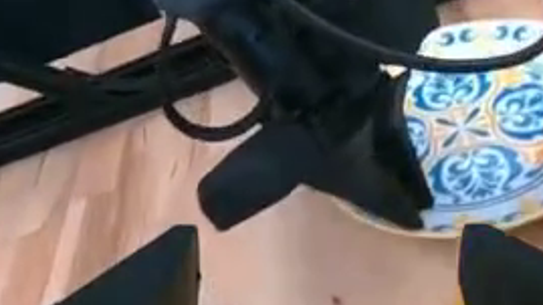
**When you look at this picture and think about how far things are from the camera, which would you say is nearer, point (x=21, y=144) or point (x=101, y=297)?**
Point (x=101, y=297)

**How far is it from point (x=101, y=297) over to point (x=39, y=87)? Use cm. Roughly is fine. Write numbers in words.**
Fifty-six centimetres

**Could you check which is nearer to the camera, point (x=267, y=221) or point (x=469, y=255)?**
Point (x=469, y=255)

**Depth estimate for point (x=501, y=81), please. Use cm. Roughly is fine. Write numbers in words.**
Forty-five centimetres

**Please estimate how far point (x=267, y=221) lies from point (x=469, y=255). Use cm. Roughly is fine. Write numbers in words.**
Thirty-five centimetres

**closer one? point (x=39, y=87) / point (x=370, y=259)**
Point (x=370, y=259)

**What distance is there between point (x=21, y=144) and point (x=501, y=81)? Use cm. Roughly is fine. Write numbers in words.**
Forty-five centimetres

